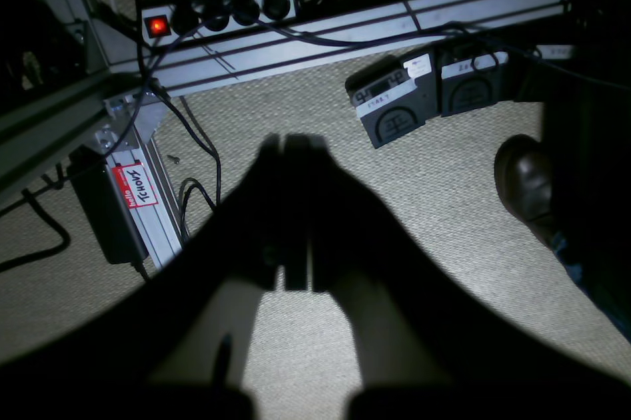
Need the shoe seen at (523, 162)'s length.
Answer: 178 mm
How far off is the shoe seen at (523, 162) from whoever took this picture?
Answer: 634 mm
